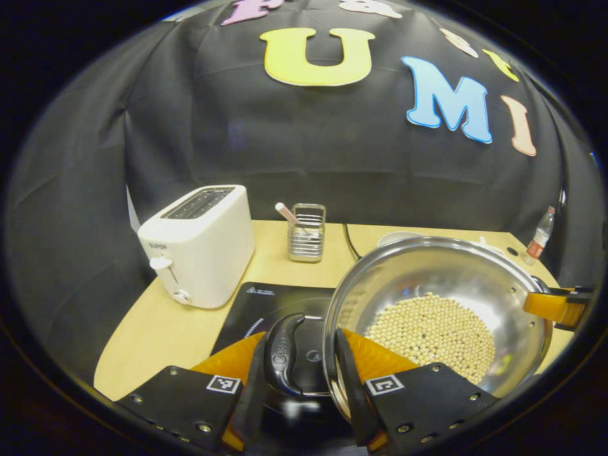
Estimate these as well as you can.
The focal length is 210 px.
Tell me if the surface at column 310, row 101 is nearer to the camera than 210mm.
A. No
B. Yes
A. No
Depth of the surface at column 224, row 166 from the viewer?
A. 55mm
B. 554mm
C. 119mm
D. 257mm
B. 554mm
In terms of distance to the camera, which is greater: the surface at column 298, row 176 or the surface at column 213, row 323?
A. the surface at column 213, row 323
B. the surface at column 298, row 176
B. the surface at column 298, row 176
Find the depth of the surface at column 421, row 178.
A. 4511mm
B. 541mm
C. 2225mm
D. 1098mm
B. 541mm
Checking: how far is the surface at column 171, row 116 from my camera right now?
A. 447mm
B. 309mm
A. 447mm
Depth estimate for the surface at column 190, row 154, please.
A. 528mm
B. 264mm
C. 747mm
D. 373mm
A. 528mm
